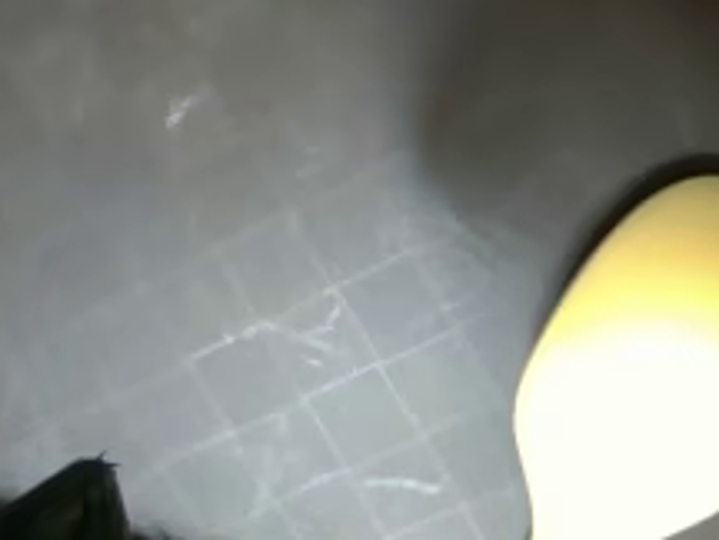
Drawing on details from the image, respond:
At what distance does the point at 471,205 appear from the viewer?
5.68 inches

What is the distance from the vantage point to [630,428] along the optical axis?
139 mm

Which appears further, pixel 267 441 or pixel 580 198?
pixel 267 441

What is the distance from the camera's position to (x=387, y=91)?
0.465ft

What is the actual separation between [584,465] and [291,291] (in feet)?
0.15

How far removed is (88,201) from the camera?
0.16m

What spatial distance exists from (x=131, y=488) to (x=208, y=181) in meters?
0.05

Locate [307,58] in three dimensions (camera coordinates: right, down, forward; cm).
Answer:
(-0.6, -2.8, 14.3)

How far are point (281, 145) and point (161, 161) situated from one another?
1.7cm

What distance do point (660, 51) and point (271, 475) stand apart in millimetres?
82

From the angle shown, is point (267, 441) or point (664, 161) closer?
point (664, 161)

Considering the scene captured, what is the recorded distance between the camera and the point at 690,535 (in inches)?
6.01

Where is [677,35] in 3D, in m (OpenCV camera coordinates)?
(0.040, -0.030, 0.131)

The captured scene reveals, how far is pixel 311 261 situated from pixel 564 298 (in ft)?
0.12

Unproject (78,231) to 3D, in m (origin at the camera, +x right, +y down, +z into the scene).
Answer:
(-0.039, -0.006, 0.158)

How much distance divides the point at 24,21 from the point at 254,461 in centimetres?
6.9

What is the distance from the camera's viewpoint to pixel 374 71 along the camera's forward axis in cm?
14.1

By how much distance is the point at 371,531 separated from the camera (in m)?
0.16

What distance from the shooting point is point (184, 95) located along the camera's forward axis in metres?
0.15

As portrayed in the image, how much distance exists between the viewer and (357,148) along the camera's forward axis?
0.14 meters
